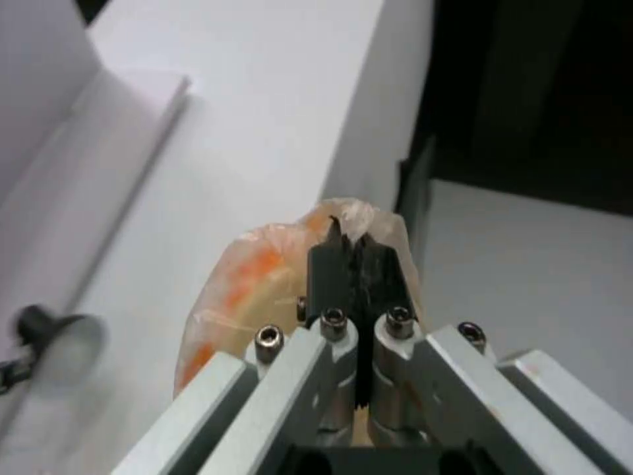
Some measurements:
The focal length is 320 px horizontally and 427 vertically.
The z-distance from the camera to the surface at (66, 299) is 81.9 centimeters.
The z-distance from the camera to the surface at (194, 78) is 110.8 centimeters.
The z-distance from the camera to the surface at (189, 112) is 104.1 centimeters.
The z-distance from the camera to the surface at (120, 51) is 120.1 centimeters.
